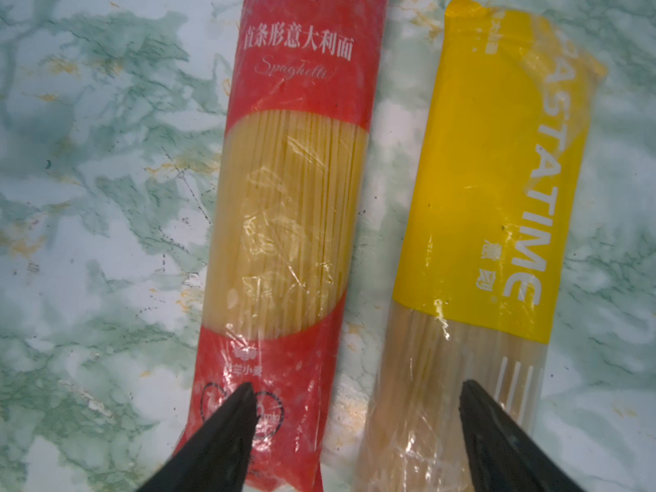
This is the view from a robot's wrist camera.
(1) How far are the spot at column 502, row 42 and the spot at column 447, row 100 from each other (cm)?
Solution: about 4cm
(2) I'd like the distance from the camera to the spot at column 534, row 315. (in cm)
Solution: about 12cm
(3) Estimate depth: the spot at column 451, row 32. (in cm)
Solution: about 14cm
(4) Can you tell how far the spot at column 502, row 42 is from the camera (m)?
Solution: about 0.12m
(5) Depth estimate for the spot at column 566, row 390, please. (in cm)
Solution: about 14cm
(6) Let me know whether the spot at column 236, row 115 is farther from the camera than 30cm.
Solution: no
